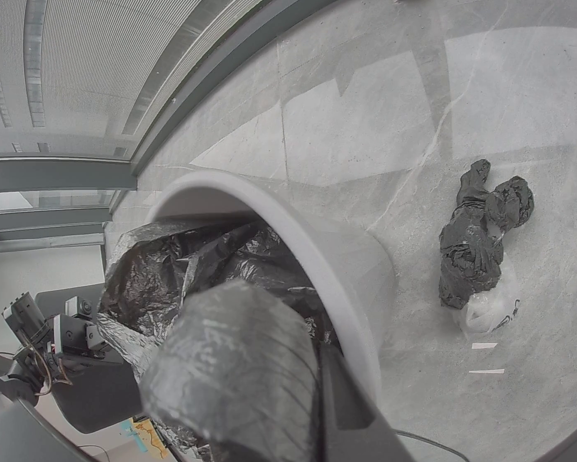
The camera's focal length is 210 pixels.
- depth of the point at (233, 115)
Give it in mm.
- 489 mm
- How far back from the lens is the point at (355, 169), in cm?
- 30.1 cm
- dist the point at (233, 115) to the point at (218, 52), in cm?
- 19.5 cm
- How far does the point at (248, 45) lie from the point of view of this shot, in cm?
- 40.9 cm
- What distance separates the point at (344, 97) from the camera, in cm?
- 30.1 cm
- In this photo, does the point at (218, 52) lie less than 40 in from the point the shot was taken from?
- yes
